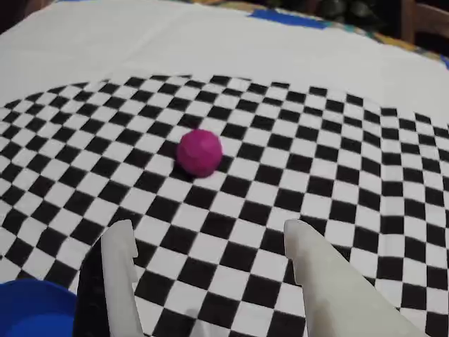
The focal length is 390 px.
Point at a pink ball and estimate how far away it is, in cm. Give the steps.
Pixel: (200, 152)
Edge pixels: (188, 173), (211, 131)
Size in the image = √((211 - 188)² + (173 - 131)²) = 48 px
Actual size ≈ 3.4 cm
Depth = focal length × actual size / size in the image = 390 × 3.4 / 48 = 27.6 cm
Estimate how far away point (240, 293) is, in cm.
21.5
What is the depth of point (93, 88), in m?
0.362
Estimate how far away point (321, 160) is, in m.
0.311
